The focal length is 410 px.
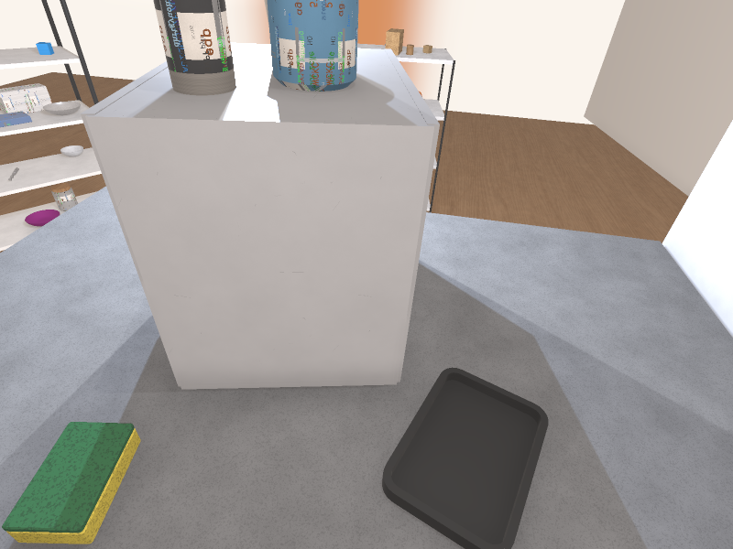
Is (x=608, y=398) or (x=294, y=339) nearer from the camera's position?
(x=294, y=339)

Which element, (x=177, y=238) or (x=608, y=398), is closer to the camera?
(x=177, y=238)

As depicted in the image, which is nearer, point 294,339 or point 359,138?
point 359,138

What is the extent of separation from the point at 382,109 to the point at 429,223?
0.434 metres

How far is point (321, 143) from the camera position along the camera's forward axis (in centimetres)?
28.2

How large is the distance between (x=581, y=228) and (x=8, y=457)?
2.764 meters

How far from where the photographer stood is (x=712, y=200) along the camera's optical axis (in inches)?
24.50

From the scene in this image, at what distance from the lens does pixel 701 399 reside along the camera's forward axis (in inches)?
17.75

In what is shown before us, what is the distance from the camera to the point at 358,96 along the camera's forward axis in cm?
33.2

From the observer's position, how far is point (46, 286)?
54.6cm

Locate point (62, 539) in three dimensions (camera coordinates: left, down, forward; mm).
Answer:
(226, 197, 307)

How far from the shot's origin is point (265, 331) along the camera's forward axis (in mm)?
386

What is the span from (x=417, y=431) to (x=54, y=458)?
310 millimetres

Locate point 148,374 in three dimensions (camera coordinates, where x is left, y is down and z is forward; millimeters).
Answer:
(232, 107, 441)

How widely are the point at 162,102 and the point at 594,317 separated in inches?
21.51

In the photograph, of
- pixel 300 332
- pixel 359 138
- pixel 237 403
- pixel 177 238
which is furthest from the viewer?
pixel 237 403

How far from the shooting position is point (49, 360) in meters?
0.450

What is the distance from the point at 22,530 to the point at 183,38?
369mm

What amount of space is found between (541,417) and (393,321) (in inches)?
6.90

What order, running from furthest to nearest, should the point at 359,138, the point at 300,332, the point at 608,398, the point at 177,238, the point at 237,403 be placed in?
1. the point at 608,398
2. the point at 237,403
3. the point at 300,332
4. the point at 177,238
5. the point at 359,138

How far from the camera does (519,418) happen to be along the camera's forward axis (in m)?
0.417

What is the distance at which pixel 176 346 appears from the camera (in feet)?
1.280

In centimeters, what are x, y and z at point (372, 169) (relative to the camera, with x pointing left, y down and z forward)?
(-0.4, -7.5, 29.6)
